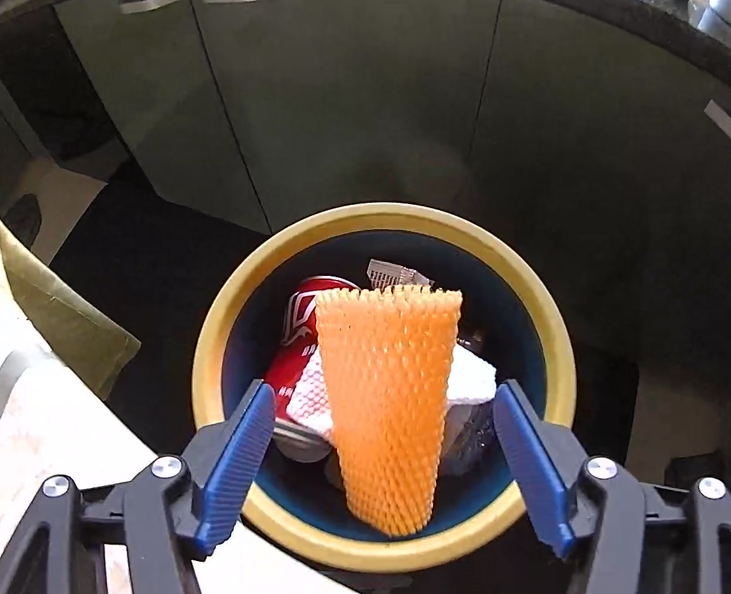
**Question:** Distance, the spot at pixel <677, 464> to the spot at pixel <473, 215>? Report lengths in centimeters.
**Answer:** 81.6 cm

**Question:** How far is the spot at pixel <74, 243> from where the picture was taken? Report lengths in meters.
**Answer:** 1.057 m

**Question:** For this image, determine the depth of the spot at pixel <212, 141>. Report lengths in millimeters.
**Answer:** 684 mm

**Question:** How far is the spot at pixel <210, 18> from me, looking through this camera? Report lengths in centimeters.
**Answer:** 41.8 cm

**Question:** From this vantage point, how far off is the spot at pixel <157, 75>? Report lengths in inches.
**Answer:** 21.8 in

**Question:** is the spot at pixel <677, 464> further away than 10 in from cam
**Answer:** yep

